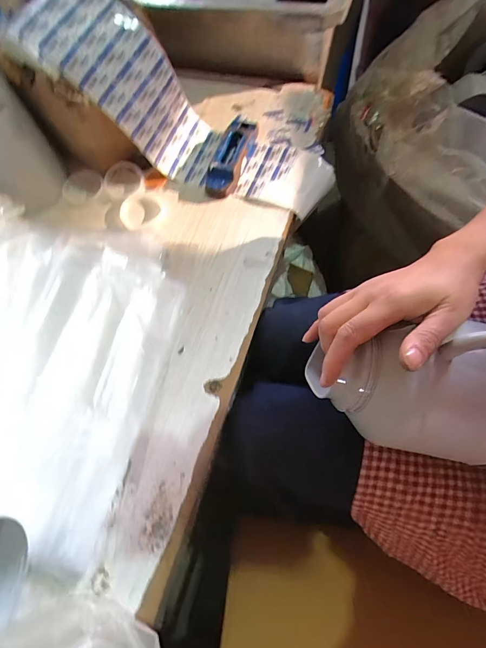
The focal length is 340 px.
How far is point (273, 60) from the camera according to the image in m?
0.583

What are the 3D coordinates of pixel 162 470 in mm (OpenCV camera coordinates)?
(-85, 153, 359)

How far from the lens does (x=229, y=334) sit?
41.4 centimetres

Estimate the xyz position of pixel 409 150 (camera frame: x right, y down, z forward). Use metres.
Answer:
(0.281, -0.293, 0.579)

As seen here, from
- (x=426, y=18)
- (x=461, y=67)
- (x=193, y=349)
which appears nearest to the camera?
(x=193, y=349)

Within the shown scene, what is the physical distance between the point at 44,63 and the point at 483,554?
71.2cm

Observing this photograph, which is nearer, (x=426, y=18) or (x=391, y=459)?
(x=391, y=459)

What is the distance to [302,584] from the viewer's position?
47.4 centimetres

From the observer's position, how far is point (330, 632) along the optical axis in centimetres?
43.0

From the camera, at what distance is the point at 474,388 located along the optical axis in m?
0.275

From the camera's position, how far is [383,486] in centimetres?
34.2

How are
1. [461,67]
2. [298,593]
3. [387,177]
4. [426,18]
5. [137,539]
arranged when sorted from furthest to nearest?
[461,67], [426,18], [387,177], [298,593], [137,539]

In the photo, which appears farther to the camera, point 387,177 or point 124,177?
point 387,177

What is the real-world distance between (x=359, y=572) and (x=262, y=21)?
31.07 inches

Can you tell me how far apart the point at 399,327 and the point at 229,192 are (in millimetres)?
311

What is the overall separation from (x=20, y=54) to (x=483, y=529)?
715mm

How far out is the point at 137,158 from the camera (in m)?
0.499

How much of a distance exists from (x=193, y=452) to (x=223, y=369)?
95 millimetres

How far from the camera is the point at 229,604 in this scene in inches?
17.80

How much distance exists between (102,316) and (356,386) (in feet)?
0.978

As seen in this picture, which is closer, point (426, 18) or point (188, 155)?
point (188, 155)

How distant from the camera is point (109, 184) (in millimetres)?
507

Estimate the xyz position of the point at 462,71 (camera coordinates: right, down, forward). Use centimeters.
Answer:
(52.2, -60.0, 81.3)
